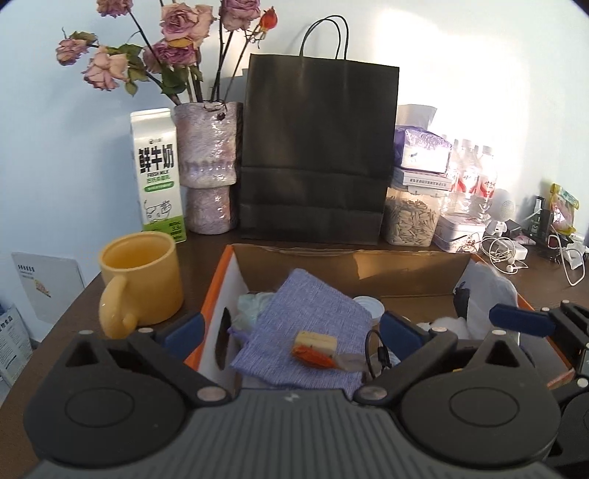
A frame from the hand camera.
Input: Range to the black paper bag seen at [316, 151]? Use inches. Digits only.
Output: 17
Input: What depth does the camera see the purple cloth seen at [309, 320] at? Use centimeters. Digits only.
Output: 23
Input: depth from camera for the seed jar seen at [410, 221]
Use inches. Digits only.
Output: 19
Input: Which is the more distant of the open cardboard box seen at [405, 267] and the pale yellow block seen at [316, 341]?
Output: open cardboard box
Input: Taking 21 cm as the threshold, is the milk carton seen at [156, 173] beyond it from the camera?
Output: Yes.
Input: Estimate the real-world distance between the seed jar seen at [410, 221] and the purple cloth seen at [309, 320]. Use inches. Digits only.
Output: 13
